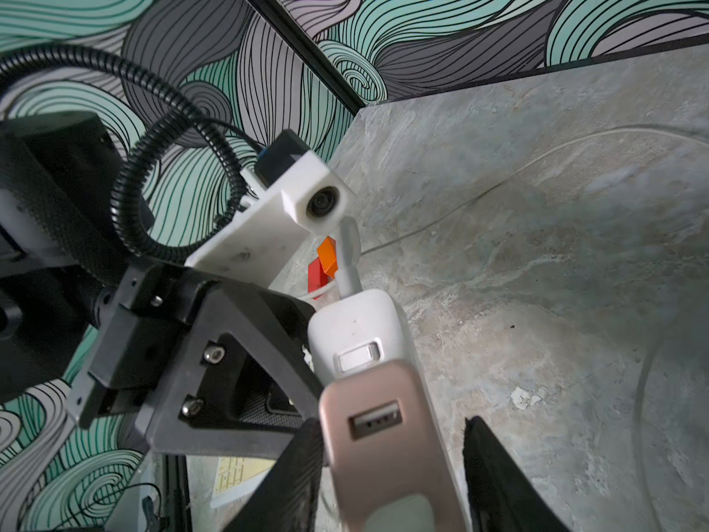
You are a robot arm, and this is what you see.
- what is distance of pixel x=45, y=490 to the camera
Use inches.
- About 25.3 inches.
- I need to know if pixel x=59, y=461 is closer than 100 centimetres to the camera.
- yes
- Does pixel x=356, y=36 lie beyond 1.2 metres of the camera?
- no
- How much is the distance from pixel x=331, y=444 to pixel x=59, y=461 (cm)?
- Estimated: 83.1 centimetres.
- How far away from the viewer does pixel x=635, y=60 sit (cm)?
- Depth: 23.9 centimetres.
